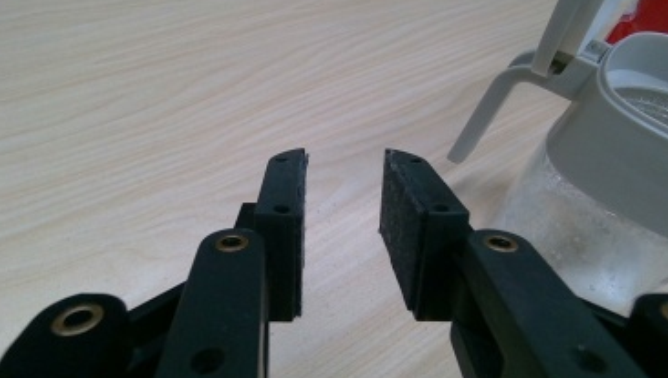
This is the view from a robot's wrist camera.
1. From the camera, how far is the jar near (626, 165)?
The jar near (626, 165) sits about 14.0cm away.
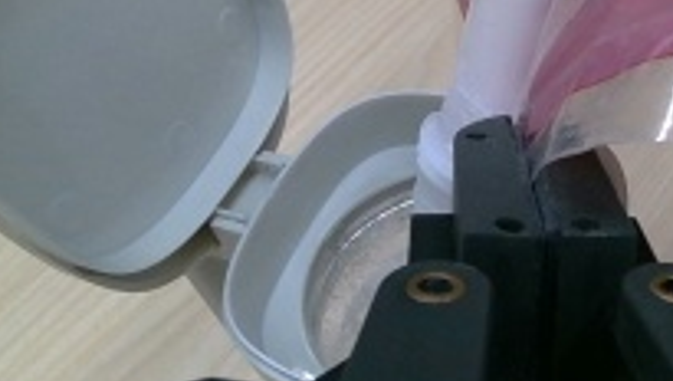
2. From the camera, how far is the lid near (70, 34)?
The lid near (70, 34) sits about 13.2cm away.
